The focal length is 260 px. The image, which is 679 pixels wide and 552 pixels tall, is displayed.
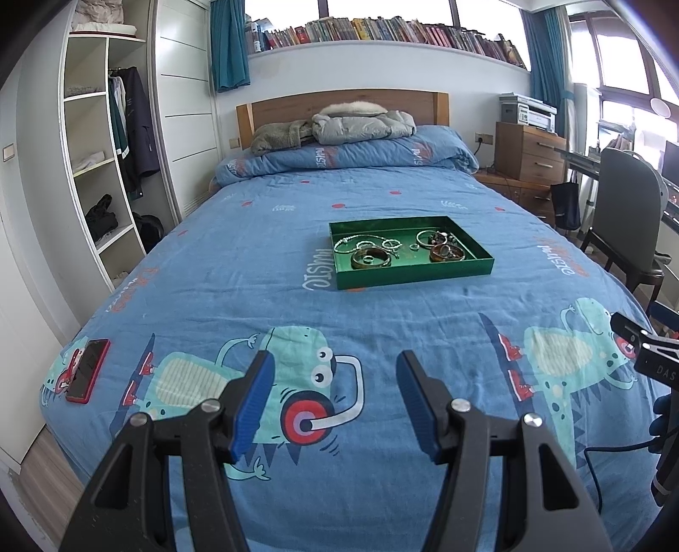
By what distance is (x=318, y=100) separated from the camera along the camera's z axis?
151.6cm

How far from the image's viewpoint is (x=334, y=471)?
0.704 ft

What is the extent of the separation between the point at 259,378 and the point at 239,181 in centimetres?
150.3

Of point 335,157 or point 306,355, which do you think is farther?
point 335,157

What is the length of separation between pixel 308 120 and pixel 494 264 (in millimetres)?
1406

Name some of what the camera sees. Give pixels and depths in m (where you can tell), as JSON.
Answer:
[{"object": "open wardrobe", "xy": [102, 161]}, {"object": "brown bangle", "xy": [371, 258]}, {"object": "folded duvet", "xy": [348, 155], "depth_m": 1.304}, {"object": "red phone", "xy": [88, 370]}, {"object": "green tray", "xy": [418, 272], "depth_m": 0.424}]

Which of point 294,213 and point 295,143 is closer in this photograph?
point 294,213

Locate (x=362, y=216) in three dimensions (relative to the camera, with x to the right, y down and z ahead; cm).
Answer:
(7.3, -19.4, 70.8)

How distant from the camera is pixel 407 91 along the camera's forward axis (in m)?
1.435

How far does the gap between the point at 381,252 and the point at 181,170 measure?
148.2 centimetres

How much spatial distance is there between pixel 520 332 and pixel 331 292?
31.4cm

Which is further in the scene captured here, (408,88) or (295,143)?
(408,88)

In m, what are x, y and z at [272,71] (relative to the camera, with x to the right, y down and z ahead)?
(-0.478, -1.607, 1.411)

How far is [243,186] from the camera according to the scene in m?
1.236

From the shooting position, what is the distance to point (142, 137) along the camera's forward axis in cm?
94.0

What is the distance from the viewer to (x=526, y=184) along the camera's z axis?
1.421 m

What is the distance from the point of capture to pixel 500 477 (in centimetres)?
17.6

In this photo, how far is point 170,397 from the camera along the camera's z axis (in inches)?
11.28
